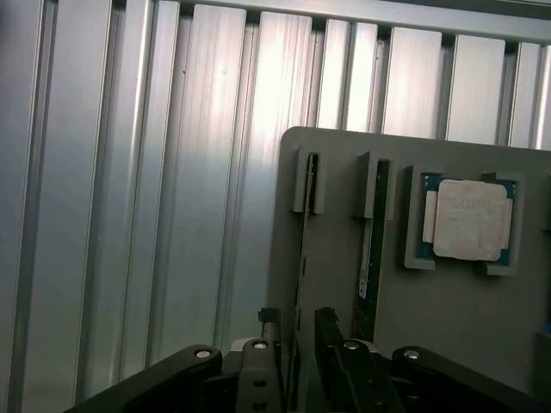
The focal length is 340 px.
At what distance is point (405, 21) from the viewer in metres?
0.203

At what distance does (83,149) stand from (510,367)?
283 mm

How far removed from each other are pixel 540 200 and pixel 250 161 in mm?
173

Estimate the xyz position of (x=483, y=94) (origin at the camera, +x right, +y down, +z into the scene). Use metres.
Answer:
(0.127, -0.071, 0.204)

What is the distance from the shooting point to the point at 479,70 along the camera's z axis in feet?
0.670

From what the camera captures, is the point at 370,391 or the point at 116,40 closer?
the point at 370,391

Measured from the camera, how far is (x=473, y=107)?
8.02 inches

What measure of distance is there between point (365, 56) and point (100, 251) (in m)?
0.196

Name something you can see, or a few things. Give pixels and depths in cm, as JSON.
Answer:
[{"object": "ribbed metal bench", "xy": [104, 216], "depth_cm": 19.9}]

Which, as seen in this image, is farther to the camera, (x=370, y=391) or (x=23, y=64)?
(x=23, y=64)

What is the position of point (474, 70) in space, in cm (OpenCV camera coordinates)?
(12.2, -8.5, 20.4)

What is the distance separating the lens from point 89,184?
19.8 cm

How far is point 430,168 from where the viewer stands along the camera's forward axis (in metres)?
0.187

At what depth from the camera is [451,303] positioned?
197 mm

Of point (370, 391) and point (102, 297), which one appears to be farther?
point (102, 297)

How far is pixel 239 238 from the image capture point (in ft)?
0.656

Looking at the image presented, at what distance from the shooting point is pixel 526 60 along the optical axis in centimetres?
20.5

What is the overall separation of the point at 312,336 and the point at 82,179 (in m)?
0.162
